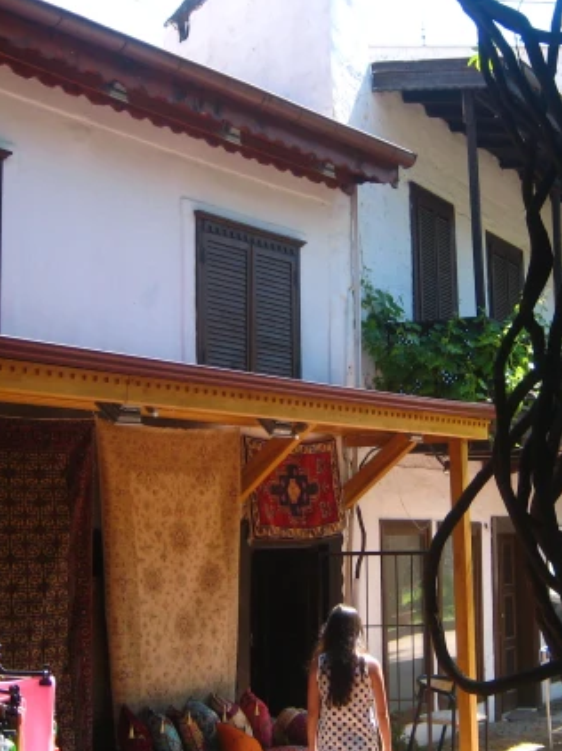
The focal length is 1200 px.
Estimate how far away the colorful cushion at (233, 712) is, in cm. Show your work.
Endpoints: (209, 696), (252, 734)
True span ≈ 39.7 cm
Apparent span = √((252 − 209)² + (734 − 696)²) = 57 px
Depth = focal length × true span ÷ apparent span = 1200 × 39.7 ÷ 57 = 835.8 cm
